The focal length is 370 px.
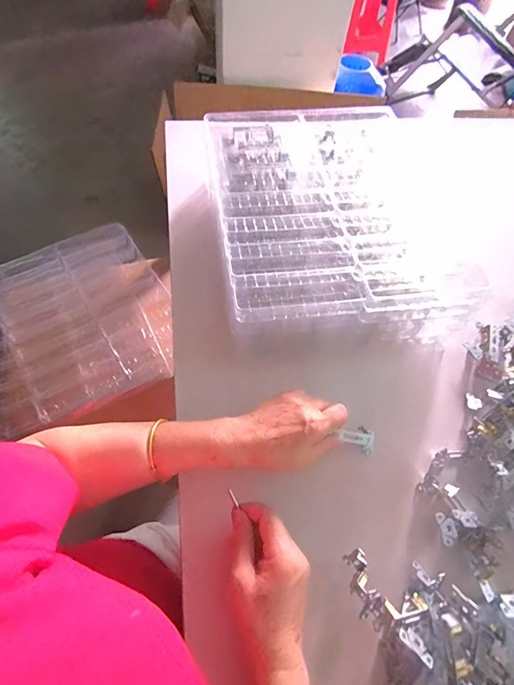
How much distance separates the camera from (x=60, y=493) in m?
0.33

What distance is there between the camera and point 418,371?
54.7cm

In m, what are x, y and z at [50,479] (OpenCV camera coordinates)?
(-0.178, 0.118, 0.321)

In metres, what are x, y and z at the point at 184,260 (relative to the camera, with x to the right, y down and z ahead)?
(-0.120, -0.137, 0.619)

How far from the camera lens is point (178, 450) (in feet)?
1.27

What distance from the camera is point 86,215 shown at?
2008mm

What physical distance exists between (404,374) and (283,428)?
9.50 inches

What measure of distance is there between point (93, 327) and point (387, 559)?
0.69 m

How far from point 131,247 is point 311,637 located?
2.886 feet

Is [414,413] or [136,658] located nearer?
[136,658]

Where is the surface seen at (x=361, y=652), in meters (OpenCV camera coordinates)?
(0.104, 0.307, 0.369)

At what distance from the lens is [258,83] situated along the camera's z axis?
1.79 metres

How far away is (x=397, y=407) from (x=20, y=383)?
2.361 ft

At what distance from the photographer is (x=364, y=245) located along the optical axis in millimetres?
532

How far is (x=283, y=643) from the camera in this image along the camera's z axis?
0.32m

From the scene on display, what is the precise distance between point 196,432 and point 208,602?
17.6cm

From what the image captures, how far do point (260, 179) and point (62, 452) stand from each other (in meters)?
0.48

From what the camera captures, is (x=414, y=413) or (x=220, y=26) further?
(x=220, y=26)

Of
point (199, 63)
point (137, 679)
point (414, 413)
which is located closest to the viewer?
point (137, 679)

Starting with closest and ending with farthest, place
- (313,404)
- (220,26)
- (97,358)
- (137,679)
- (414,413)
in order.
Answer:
(137,679)
(313,404)
(414,413)
(97,358)
(220,26)

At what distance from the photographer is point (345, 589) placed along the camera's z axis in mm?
394

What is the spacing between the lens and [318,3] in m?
1.56
